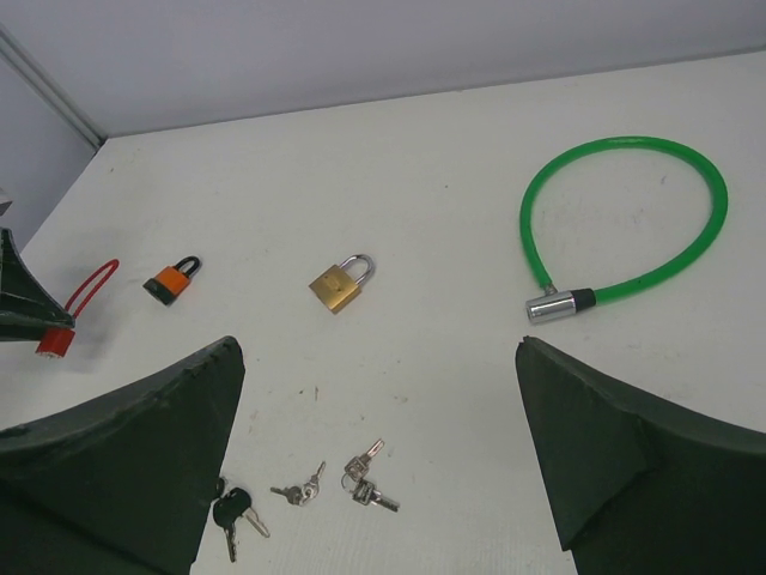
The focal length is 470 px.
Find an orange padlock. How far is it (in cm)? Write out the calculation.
Position in the image: (165, 286)
Edges: (154, 297), (195, 256)
Apparent size = sqrt((195 - 154)**2 + (297 - 256)**2) = 58 px
True size ~ 7.5 cm
Distance from the camera = focal length * true size / apparent size = 470 * 7.5 / 58 = 60.8 cm
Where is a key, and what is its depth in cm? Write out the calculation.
Position in the image: (357, 467)
Edges: (349, 476), (384, 442)
Apparent size = sqrt((384 - 349)**2 + (476 - 442)**2) = 49 px
True size ~ 4.1 cm
Distance from the camera = focal length * true size / apparent size = 470 * 4.1 / 49 = 39.3 cm
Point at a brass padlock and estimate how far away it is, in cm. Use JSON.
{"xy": [333, 286], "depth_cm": 50.1}
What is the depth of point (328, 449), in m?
0.417
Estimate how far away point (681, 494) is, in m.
0.068
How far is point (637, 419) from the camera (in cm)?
8.3
